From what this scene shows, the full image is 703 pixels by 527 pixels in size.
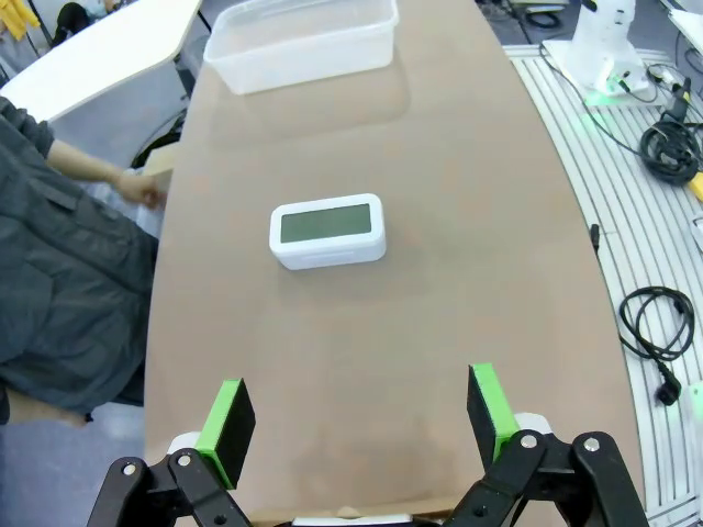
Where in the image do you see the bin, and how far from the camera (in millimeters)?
[303, 59], 587 millimeters

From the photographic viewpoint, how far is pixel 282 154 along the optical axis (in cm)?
58.1

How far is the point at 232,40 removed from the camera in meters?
0.658

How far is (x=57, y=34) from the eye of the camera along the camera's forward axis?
260.6 centimetres

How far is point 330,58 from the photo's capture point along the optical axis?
592mm

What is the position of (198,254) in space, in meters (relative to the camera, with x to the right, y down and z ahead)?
(-0.221, -0.023, 0.533)

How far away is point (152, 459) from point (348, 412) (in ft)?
0.872

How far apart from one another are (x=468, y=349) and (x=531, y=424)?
33.6cm

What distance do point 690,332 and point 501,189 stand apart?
40.5cm

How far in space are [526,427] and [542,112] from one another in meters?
0.793

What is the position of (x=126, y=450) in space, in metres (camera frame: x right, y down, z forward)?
(-0.924, 0.730, 1.315)

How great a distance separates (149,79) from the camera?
2.371m

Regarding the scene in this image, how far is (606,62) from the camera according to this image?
63.2cm

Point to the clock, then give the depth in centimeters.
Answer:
(327, 232), 46.1 centimeters

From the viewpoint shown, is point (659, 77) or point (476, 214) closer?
point (476, 214)

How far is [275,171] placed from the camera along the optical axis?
1.867ft

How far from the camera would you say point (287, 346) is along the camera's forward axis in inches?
18.13

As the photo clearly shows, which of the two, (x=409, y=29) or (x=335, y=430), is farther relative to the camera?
(x=409, y=29)

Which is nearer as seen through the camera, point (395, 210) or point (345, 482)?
point (345, 482)
